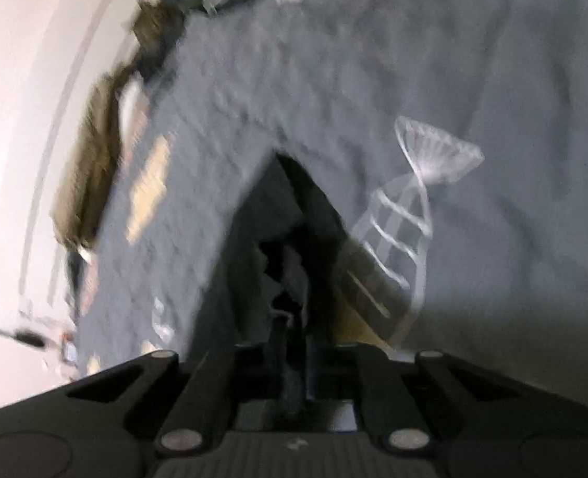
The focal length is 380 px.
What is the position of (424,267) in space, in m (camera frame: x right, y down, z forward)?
(0.051, 0.011, 0.145)

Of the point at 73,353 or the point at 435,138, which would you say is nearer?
the point at 435,138

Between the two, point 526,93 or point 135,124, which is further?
point 135,124

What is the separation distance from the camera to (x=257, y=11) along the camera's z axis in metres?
0.41

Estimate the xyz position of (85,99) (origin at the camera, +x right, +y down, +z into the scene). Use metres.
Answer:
(-0.859, -0.570, 1.359)

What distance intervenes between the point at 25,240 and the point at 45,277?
0.21 meters

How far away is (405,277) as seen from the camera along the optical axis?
0.15m

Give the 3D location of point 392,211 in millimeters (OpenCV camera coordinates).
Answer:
(43, -12, 166)

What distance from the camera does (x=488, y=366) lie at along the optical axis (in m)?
0.11

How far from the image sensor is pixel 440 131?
5.96 inches

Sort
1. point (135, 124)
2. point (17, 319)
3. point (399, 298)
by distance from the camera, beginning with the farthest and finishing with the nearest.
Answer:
1. point (17, 319)
2. point (135, 124)
3. point (399, 298)

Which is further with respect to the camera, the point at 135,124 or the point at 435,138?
the point at 135,124

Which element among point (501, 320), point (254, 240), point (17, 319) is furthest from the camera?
point (17, 319)

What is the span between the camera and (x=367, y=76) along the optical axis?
20.4cm

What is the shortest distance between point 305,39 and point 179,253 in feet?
0.86

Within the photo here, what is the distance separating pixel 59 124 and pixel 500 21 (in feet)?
5.49

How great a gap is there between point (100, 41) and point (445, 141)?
1.61 metres

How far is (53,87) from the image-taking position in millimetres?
1294

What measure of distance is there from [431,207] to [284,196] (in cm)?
9.8

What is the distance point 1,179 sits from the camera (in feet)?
4.46

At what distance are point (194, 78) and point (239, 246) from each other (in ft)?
1.67

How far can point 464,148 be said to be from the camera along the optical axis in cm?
13.9

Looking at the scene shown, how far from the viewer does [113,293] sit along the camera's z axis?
2.582ft
